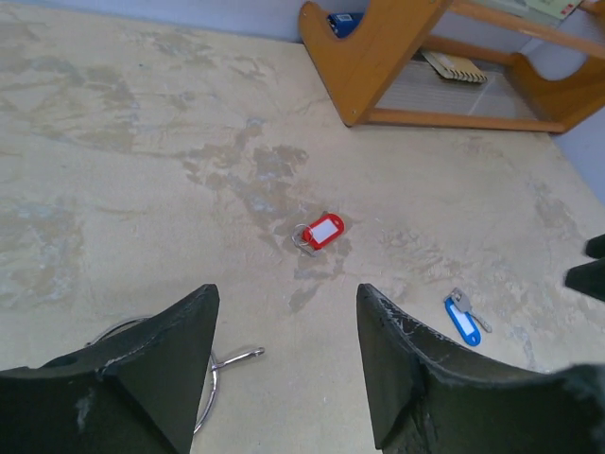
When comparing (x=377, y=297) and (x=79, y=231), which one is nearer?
(x=377, y=297)

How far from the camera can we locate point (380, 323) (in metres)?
0.11

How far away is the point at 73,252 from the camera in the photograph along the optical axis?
0.25 m

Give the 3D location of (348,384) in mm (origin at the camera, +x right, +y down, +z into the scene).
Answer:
(31, 115, 273)

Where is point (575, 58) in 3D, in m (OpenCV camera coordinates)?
(0.463, -0.297, 0.629)

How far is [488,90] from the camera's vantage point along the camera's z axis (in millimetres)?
632

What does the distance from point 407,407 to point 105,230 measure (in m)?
0.25

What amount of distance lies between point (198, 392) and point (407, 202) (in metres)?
0.33

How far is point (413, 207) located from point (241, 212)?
19.3 centimetres

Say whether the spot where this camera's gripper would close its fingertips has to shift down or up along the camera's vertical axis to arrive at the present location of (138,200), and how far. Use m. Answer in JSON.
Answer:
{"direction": "up", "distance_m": 0.048}

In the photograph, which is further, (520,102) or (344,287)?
(520,102)

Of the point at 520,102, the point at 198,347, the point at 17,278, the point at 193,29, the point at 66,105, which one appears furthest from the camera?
the point at 520,102

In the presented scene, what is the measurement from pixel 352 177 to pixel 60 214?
26.1 cm

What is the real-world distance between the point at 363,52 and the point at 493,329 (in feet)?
1.02

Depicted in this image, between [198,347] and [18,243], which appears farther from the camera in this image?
[18,243]

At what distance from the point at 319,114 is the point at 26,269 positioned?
1.022 feet

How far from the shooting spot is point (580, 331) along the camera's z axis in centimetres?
40.6

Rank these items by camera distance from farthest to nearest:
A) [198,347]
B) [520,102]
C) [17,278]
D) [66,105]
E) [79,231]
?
[520,102] → [66,105] → [79,231] → [17,278] → [198,347]

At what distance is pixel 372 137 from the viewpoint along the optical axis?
17.18 inches

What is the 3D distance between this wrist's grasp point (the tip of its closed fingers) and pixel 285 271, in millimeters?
153

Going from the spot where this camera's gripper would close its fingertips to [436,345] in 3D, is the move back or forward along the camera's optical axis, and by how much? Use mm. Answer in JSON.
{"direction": "back", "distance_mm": 59}

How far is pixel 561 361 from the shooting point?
371 mm

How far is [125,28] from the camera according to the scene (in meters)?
0.37

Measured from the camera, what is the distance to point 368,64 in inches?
15.03

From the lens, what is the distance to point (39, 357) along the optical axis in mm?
210

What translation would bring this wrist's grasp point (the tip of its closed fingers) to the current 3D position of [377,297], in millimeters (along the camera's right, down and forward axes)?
(33, -1, -17)

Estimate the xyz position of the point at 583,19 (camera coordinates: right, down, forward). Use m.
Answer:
(0.428, -0.326, 0.565)
